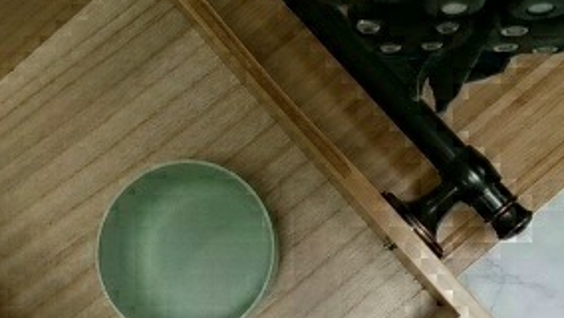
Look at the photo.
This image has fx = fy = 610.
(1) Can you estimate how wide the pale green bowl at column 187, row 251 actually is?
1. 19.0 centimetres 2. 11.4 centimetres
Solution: 2
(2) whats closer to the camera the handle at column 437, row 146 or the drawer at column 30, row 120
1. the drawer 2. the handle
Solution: 2
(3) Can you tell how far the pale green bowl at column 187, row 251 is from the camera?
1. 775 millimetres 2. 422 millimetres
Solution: 2
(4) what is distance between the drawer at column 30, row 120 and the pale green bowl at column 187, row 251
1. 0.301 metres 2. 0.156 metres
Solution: 2
